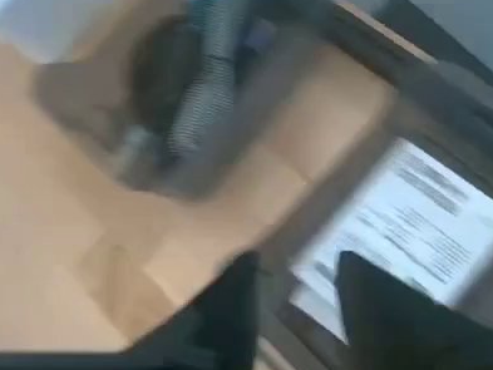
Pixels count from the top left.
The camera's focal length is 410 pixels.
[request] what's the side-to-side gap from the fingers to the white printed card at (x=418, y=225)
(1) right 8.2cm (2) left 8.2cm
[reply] (1) right 8.2cm
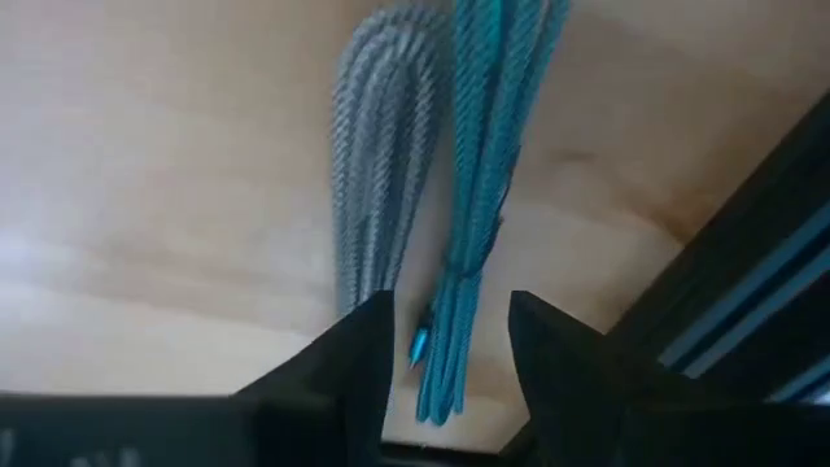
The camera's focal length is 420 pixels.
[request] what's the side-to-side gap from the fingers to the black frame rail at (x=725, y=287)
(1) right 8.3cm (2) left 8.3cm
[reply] (1) right 8.3cm
